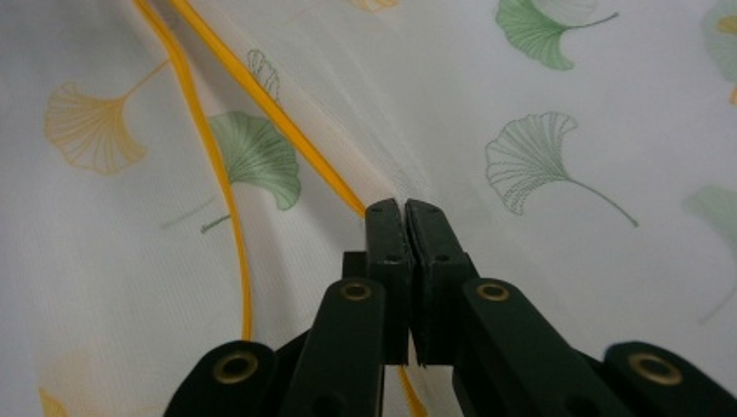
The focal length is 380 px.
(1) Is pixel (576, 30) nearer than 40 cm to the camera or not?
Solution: Yes
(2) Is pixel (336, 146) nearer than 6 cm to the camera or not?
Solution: No
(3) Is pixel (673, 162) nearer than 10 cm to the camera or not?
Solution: No
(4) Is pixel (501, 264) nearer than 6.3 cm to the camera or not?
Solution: No
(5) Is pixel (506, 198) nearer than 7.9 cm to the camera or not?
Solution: No
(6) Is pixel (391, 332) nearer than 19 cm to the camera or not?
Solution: Yes
